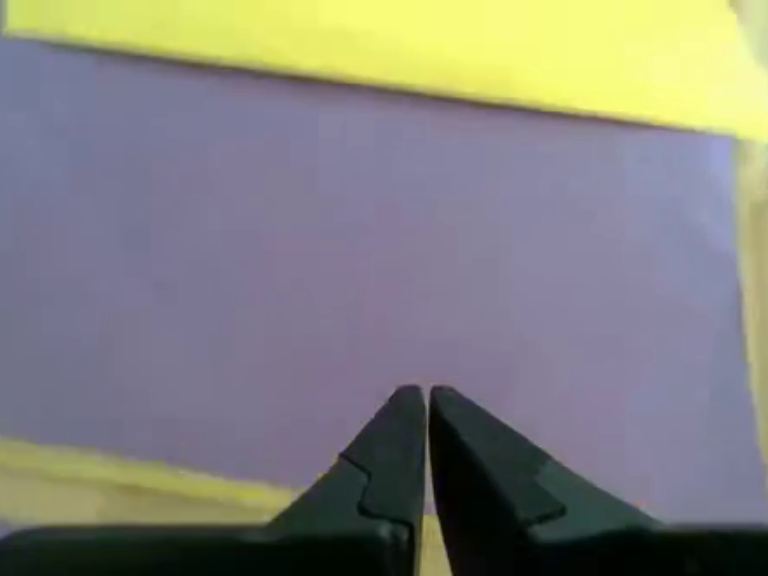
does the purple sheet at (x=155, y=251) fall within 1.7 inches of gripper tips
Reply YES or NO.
NO
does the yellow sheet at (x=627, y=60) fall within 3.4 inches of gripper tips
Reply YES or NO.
NO
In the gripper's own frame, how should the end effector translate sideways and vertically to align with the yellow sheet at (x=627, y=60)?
right 3.8 inches and up 3.1 inches
